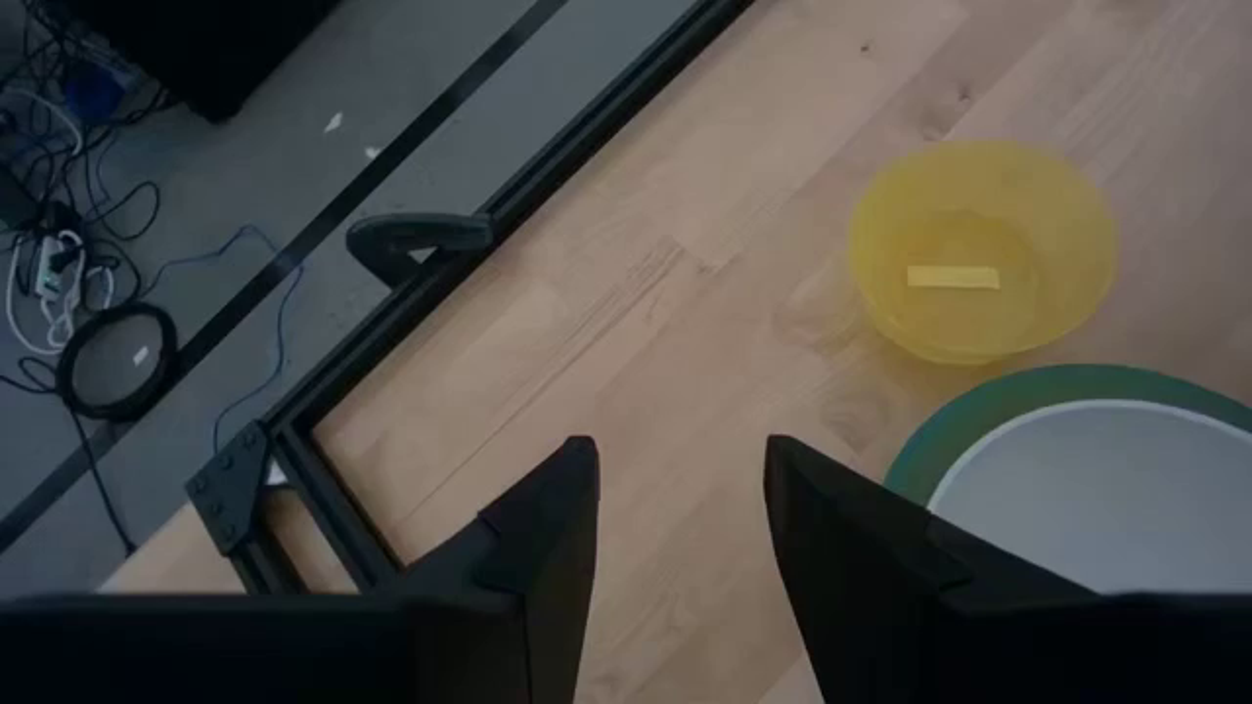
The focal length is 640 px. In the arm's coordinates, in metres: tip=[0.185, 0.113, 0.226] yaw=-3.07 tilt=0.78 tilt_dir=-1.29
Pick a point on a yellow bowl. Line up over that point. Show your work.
Yellow bowl: at (984, 231)
Spot straight below the gripper: (750, 576)
Offset right in the image ≈ 0.144 m
Offset up in the image ≈ 0.177 m
Image right, in the arm's axes = (cos(yaw), sin(yaw)) = (cos(-3.07), sin(-3.07)) = (-0.997, -0.072)
Image up, in the arm's axes = (-sin(yaw), cos(yaw)) = (0.072, -0.997)
Move = offset right * image right + offset up * image up = 0.144 * (-0.997, -0.072) + 0.177 * (0.072, -0.997) = (-0.131, -0.187) m
New position = tip + move = (0.185, 0.113) + (-0.131, -0.187) = (0.054, -0.074) m
Distance to move = sqrt((-0.131)^2 + (-0.187)^2) = 0.228 m
Lined up before moving (within 0.02 m)? 0.228 >= 0.02, so no
